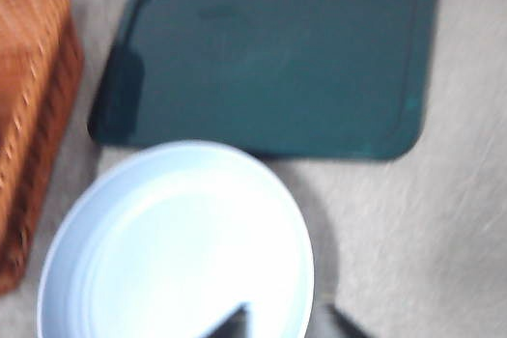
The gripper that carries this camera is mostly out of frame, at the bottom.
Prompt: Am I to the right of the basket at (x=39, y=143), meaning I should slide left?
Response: Yep

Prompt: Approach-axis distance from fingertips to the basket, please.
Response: 231 millimetres

